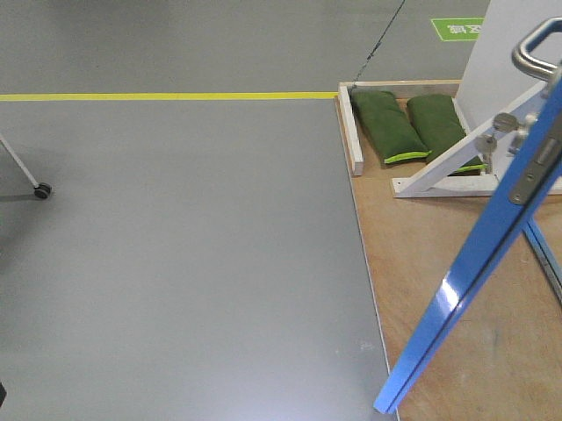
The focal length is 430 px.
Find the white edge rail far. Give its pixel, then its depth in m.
(401, 89), 2.069 m
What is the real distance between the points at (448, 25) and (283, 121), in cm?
129.5
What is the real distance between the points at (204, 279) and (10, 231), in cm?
78.8
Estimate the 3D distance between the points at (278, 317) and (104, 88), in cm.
163.8
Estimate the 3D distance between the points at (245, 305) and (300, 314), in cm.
18.3
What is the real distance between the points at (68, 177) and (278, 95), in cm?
103.9
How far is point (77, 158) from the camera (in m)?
1.92
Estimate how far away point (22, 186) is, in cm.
176.3
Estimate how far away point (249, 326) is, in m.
1.36
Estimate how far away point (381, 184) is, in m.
1.71
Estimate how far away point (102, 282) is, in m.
1.49
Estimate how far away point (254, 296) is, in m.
1.43
